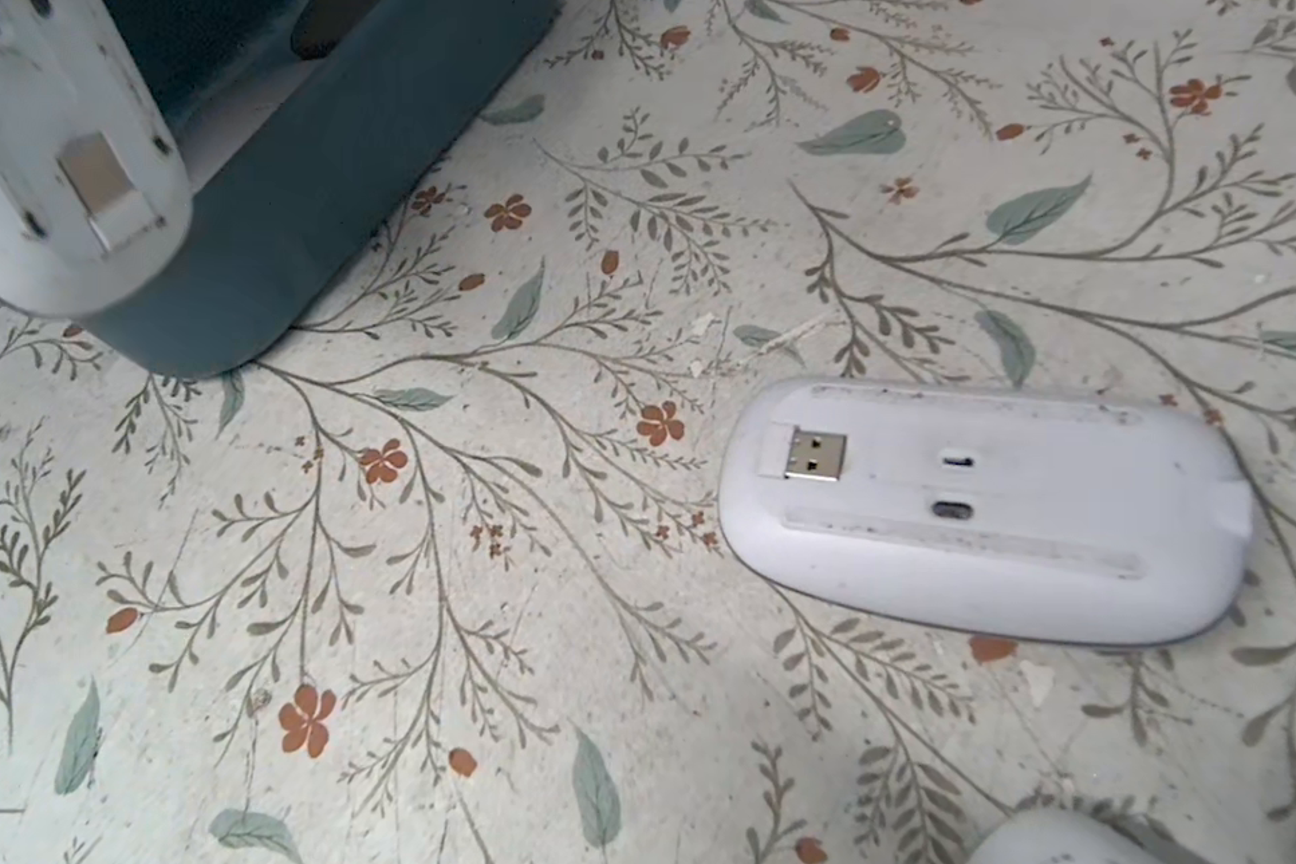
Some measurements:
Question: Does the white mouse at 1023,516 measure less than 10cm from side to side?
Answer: Yes.

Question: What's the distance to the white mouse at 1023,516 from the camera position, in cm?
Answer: 19.2

